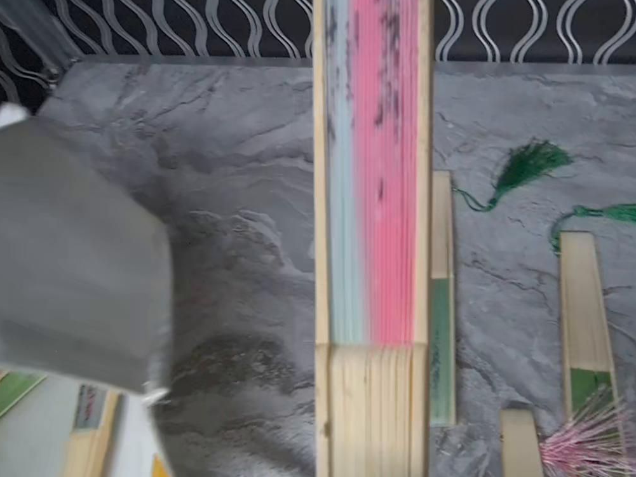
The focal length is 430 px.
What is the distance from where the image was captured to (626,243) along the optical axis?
0.973ft

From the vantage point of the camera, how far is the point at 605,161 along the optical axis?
341 mm

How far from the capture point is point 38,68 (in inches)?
29.33

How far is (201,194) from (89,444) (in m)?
0.238

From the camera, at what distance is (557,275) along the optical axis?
11.84 inches

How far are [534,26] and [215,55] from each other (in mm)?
390

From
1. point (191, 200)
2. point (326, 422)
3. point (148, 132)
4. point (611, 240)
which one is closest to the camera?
point (326, 422)

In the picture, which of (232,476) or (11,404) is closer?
(232,476)

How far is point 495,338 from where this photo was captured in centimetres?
29.3

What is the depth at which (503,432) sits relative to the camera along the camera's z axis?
9.86 inches

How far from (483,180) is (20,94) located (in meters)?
0.698

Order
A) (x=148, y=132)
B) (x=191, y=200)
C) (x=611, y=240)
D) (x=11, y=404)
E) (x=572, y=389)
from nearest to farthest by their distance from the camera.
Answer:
1. (x=572, y=389)
2. (x=611, y=240)
3. (x=11, y=404)
4. (x=191, y=200)
5. (x=148, y=132)

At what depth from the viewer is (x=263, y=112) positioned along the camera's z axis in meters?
0.514

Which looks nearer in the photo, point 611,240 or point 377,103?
point 377,103

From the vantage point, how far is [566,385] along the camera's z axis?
0.256 metres

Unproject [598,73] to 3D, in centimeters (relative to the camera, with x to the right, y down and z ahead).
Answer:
(27.2, -14.7, 39.4)

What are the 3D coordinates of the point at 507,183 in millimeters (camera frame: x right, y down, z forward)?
(166, -44, 359)

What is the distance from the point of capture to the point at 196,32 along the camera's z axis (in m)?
0.591

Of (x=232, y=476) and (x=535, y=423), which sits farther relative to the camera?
(x=232, y=476)

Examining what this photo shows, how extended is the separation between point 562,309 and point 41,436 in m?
0.418

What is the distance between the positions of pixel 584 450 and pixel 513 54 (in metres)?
0.382

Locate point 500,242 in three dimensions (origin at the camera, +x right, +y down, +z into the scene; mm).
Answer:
(150, 3, 331)

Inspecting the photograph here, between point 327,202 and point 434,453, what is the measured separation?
0.242 meters
